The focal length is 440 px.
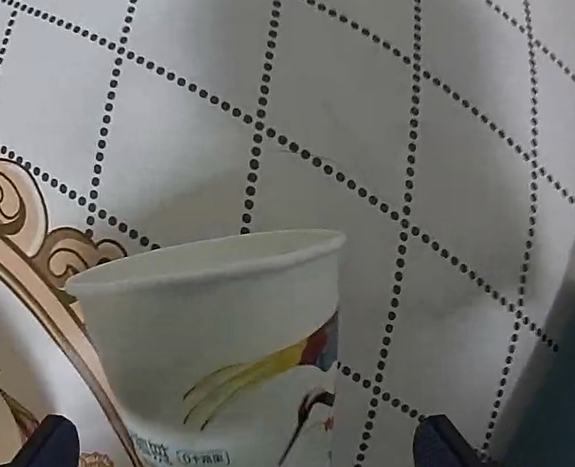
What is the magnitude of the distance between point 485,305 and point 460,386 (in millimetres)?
44

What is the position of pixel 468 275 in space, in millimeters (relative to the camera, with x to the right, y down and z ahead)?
(92, 19, 206)

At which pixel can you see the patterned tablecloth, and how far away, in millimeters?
(312, 96), 196 millimeters

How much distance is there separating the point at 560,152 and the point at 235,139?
0.178 meters

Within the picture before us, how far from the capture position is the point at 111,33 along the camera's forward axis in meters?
0.188

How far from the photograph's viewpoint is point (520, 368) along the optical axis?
208 mm

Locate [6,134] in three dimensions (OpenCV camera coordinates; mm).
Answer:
(-139, -55, 183)

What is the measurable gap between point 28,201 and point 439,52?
218mm

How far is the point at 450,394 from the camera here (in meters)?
0.204

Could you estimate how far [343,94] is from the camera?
197 mm

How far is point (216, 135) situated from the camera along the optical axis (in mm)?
192

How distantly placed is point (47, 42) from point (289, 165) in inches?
5.56

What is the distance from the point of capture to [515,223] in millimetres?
207

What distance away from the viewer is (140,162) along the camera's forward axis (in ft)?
0.619

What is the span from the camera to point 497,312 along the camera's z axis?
207mm
